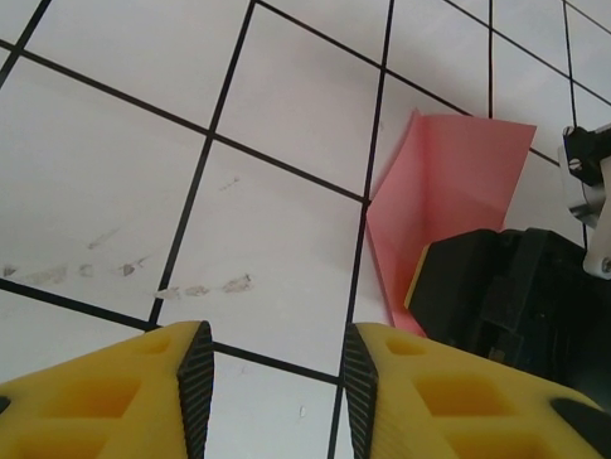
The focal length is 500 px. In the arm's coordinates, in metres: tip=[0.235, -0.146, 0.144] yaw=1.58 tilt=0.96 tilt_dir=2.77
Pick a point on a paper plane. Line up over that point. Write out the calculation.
Paper plane: pixel (445, 185)
Going straight down, the gripper lands at: (120, 359)
Error right in the picture ≈ 0.191 m
Error up in the picture ≈ 0.107 m
Picture right, in the arm's axes = (cos(yaw), sin(yaw)) = (cos(1.58), sin(1.58)) = (-0.009, 1.000)
Picture up, in the arm's axes = (-sin(yaw), cos(yaw)) = (-1.000, -0.009)
Move = error right * picture right + error up * picture up = 0.191 * (-0.009, 1.000) + 0.107 * (-1.000, -0.009) = (-0.109, 0.190) m
Target = tip + move = (0.235, -0.146) + (-0.109, 0.190) = (0.126, 0.044) m
Length of the move = sqrt((-0.109)^2 + 0.190^2) = 0.219 m
Lined up already (within 0.02 m)? 0.219 >= 0.02, so no
